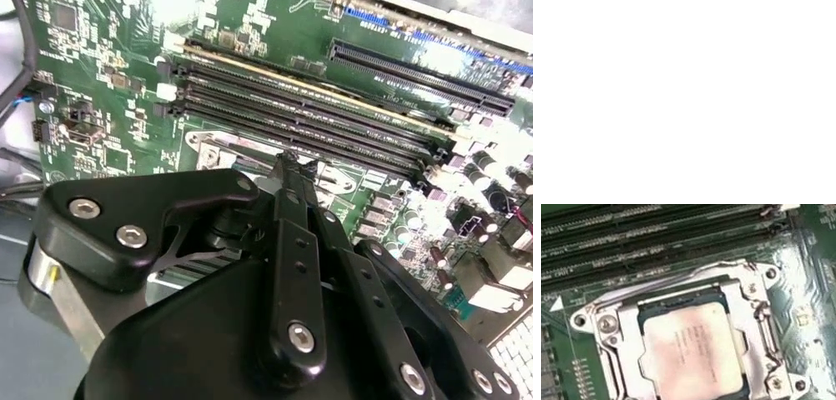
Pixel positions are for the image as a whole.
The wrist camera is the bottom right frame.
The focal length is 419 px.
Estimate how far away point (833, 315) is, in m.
0.21
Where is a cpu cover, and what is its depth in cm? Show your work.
Location: (756, 338)
Opposite edges: (606, 378), (776, 332)
Apparent size = √((776 − 606)² + (378 − 332)²) = 176 px
Actual size ≈ 8.2 cm
Depth = focal length × actual size / apparent size = 419 × 8.2 / 176 = 19.5 cm
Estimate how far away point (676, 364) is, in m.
0.19
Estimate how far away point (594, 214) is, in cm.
19.7
